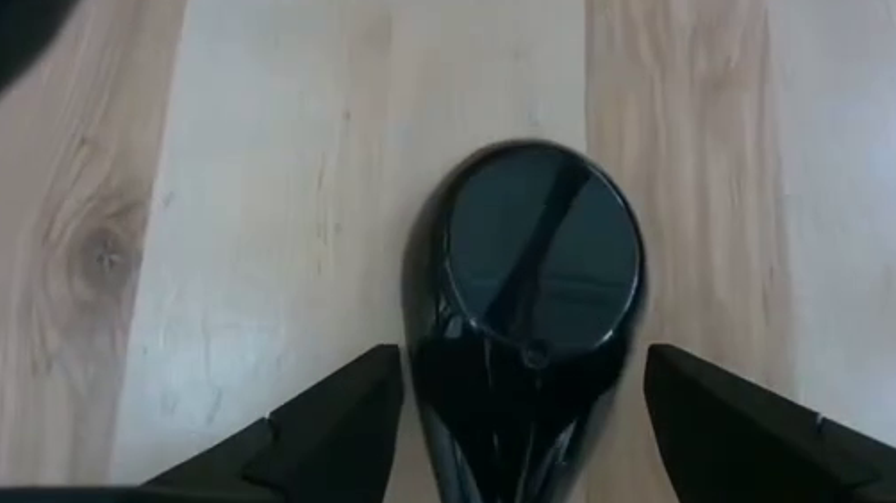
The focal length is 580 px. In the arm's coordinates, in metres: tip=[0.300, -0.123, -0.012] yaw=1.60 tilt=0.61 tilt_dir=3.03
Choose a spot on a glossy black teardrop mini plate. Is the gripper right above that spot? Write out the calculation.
Glossy black teardrop mini plate: at (543, 254)
Where the gripper would land: (526, 375)
Error right in the picture ≈ 0.002 m
Error up in the picture ≈ 0.022 m
Picture right, in the arm's axes = (cos(yaw), sin(yaw)) = (cos(1.60), sin(1.60)) = (-0.029, 1.000)
Picture up, in the arm's axes = (-sin(yaw), cos(yaw)) = (-1.000, -0.029)
Move = error right · picture right + error up · picture up = 0.002 · (-0.029, 1.000) + 0.022 · (-1.000, -0.029) = (-0.022, 0.001) m
New position = tip + move = (0.300, -0.123) + (-0.022, 0.001) = (0.278, -0.122) m
Distance to move = √((-0.022)² + 0.001²) = 0.022 m
Lined up (within 0.02 m)? 0.022 ≥ 0.02, so no
